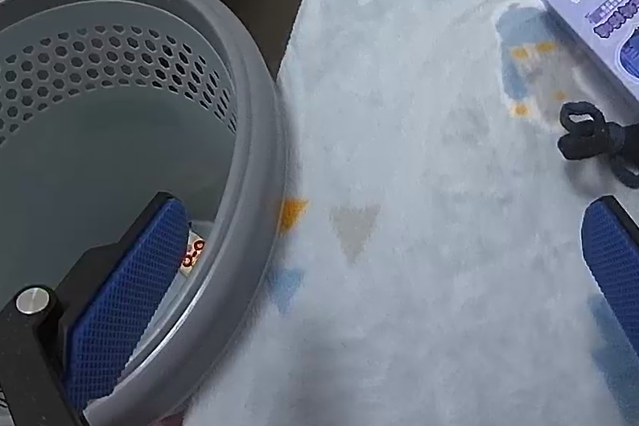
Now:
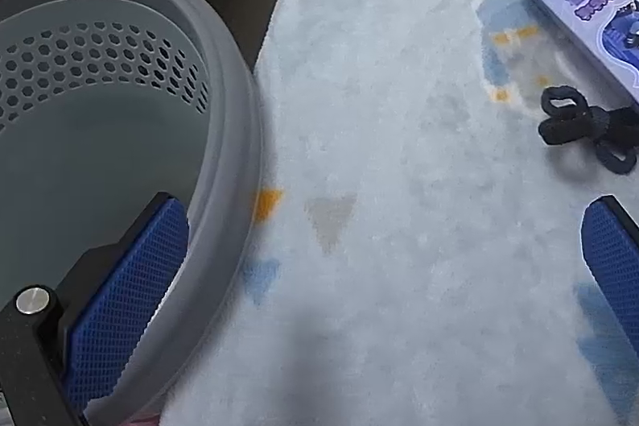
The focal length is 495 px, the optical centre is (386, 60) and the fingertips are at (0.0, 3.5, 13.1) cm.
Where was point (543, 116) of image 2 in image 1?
[561, 131]
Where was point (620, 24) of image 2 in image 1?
[638, 42]
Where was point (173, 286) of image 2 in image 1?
[189, 289]
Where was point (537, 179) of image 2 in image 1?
[555, 193]
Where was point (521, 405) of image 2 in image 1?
[536, 411]
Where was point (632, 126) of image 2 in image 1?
out of view
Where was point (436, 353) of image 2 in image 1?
[456, 360]
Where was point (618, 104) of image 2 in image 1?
[633, 120]
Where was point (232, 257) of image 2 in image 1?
[257, 264]
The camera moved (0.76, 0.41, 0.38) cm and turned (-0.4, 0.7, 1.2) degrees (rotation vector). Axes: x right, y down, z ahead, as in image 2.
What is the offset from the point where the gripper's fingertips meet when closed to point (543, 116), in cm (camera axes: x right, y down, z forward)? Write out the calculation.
Match in image 1: (561, 131)
Lens distortion: too large to triangulate
Depth by eye ≈ 20.6 cm
Right of the camera ≈ 6.8 cm
Down from the camera ≈ 2.4 cm
Offset = (right, down, depth) - fingertips = (6.8, 2.4, 20.6) - (0.0, 3.5, 13.1) = (6.8, -1.1, 7.5) cm
Between the fingers? no
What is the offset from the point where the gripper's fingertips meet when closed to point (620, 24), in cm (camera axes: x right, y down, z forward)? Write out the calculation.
Match in image 1: (638, 42)
Lens distortion: too large to triangulate
Depth by eye ≈ 18.9 cm
Right of the camera ≈ 9.7 cm
Down from the camera ≈ -1.5 cm
Offset = (right, down, depth) - fingertips = (9.7, -1.5, 18.9) - (0.0, 3.5, 13.1) = (9.7, -5.0, 5.8) cm
Between the fingers? no
